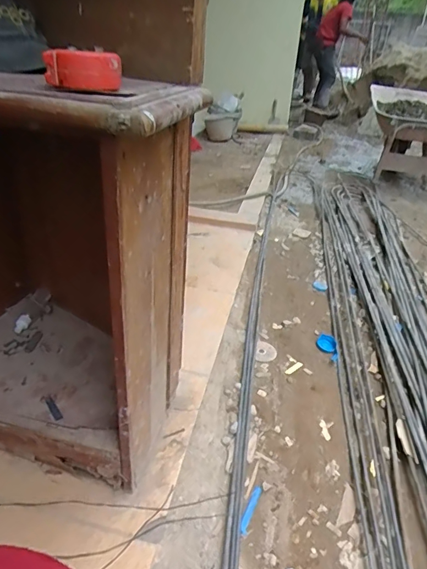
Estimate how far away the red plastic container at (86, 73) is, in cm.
42.5
